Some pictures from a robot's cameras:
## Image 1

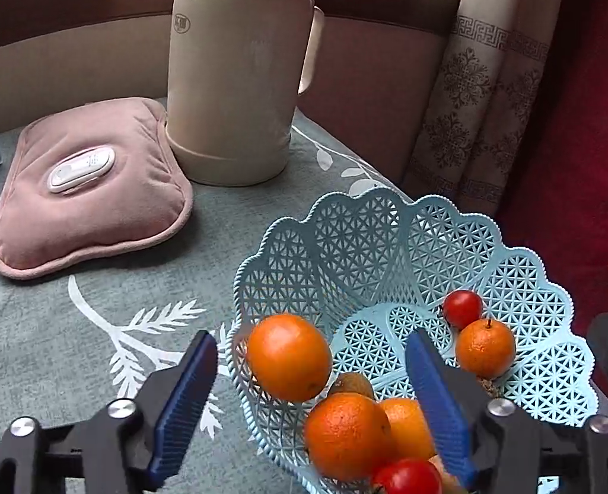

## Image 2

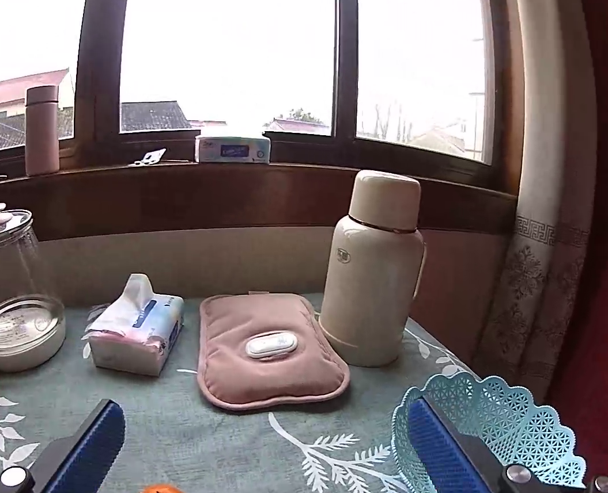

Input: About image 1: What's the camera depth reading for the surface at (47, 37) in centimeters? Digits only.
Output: 32.7
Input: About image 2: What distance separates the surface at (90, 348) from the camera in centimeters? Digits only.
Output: 35.6
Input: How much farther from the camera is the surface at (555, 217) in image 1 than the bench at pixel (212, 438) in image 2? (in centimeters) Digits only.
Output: 50.8
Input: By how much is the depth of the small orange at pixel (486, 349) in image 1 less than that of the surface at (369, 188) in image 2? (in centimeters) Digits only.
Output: 22.5
